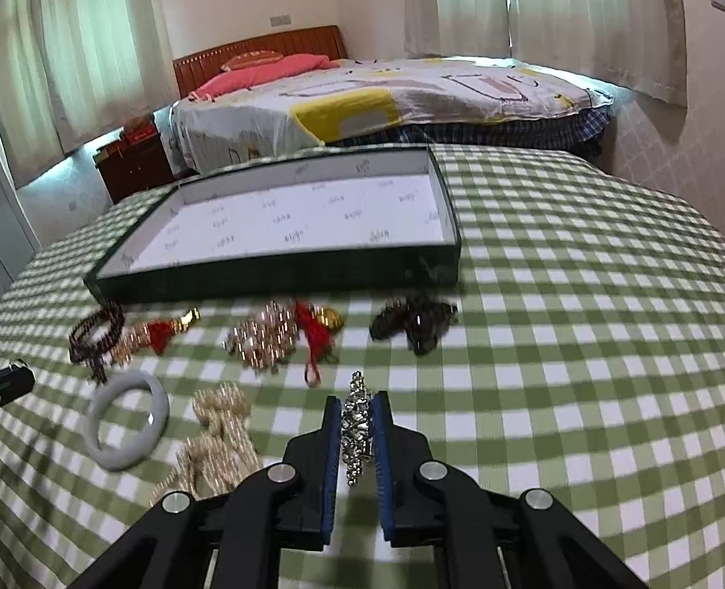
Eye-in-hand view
What's the length of the vector from point (x=157, y=216) to point (x=270, y=131) in centimetres? Approximately 34.3 centimetres.
Which has the larger distance to the camera, point (x=455, y=271) or point (x=630, y=166)? Point (x=630, y=166).
Could you check which is nearer to the camera, point (x=80, y=422) or point (x=537, y=138)? Point (x=80, y=422).
Would you say point (x=250, y=79) sits under 300 centimetres away from the camera? Yes.
Does point (x=157, y=216) appear closer to the camera than point (x=270, y=131) in this picture? Yes.
